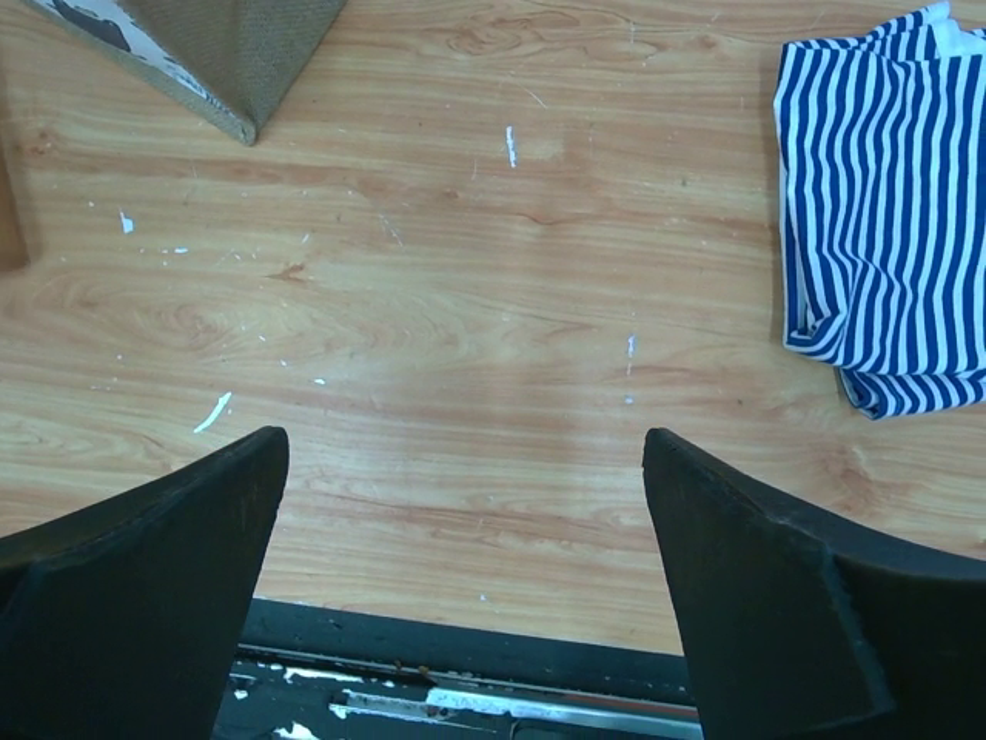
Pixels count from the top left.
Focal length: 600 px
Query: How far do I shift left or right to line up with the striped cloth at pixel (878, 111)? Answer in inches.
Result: 8.9 inches to the right or so.
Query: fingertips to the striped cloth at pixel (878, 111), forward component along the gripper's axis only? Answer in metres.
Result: Still 0.243 metres.
